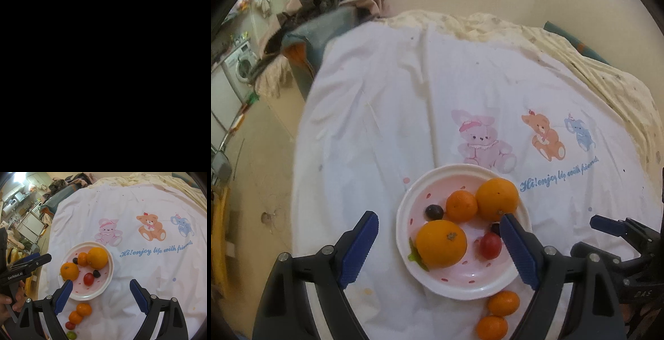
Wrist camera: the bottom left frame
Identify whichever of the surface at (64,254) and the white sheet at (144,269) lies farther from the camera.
the surface at (64,254)
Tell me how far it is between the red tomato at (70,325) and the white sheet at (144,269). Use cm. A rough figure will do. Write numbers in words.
twenty-six centimetres
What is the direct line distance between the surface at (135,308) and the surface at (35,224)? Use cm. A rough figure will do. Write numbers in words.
two hundred eighty-six centimetres
